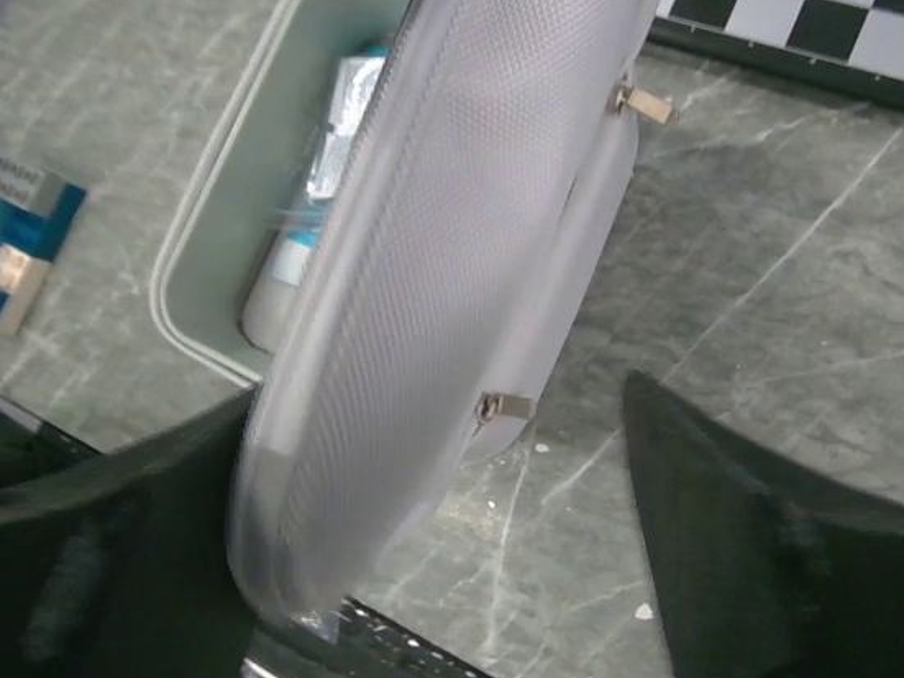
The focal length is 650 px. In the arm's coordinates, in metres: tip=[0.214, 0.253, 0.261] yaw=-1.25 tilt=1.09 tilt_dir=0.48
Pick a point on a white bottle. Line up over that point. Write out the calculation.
White bottle: pixel (266, 312)
Where the gripper would land: (462, 385)
Offset right in the picture ≈ -0.228 m
Offset up in the picture ≈ 0.068 m
Picture right, in the arm's axes = (cos(yaw), sin(yaw)) = (cos(-1.25), sin(-1.25)) = (0.315, -0.949)
Picture up, in the arm's axes = (-sin(yaw), cos(yaw)) = (0.949, 0.315)
Move = offset right × picture right + offset up × picture up = -0.228 × (0.315, -0.949) + 0.068 × (0.949, 0.315) = (-0.007, 0.238) m
Target = tip + move = (0.214, 0.253) + (-0.007, 0.238) = (0.207, 0.491) m
Length of the move = √((-0.007)² + 0.238²) = 0.238 m
Lined up before moving (within 0.02 m)? 0.238 ≥ 0.02, so no
